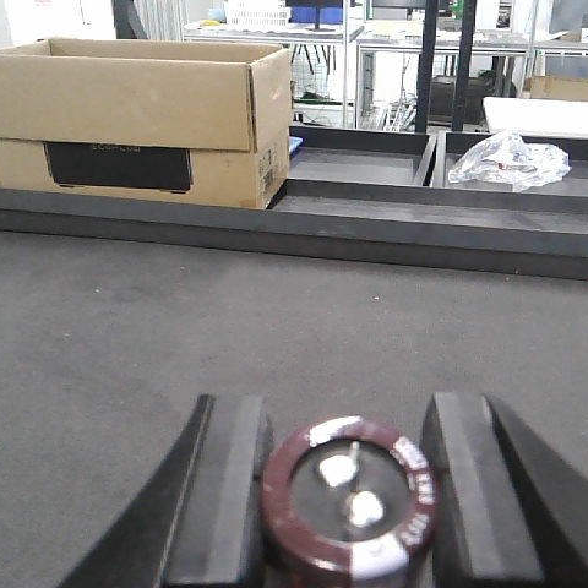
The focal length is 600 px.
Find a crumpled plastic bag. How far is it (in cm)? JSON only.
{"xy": [512, 161], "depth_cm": 154.5}
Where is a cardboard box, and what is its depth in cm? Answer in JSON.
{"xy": [132, 116], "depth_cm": 92.7}
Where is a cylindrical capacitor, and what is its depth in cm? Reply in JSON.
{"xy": [349, 496], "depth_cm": 9.2}
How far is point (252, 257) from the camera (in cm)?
99.1
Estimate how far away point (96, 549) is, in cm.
7.6
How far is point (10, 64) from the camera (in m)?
0.92
